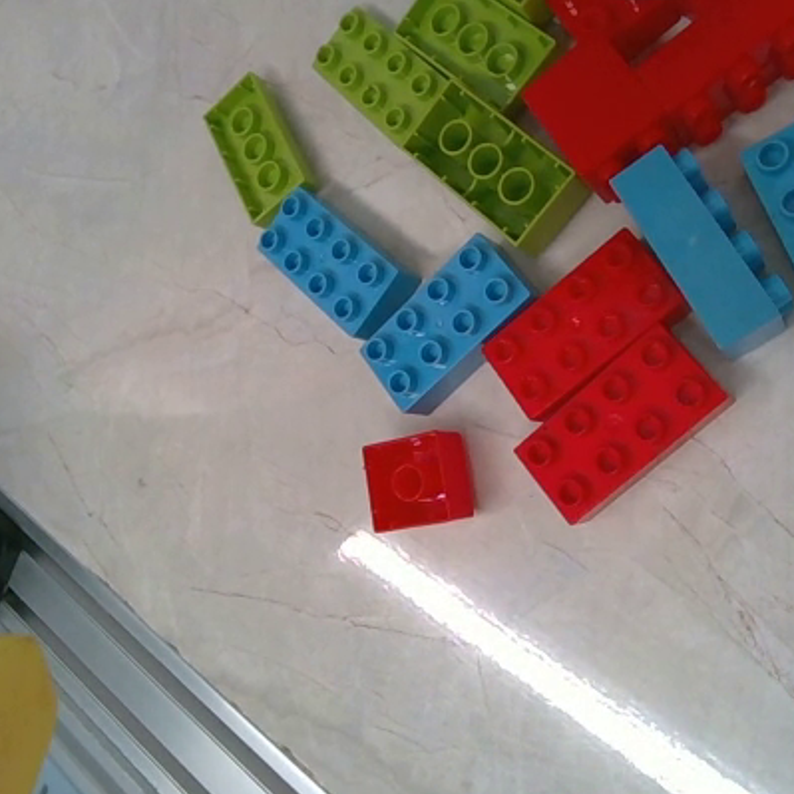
### Vertically in the frame, which direction is the small red square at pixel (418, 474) from the blue brick at pixel (426, 349): down or up?
Down.

### Is the small red square under 0.02 m across? Return a boolean.
False

### If the fingers spread to 0.02 m, is the blue brick at pixel (426, 349) narrow enough for them? Return a boolean.
False

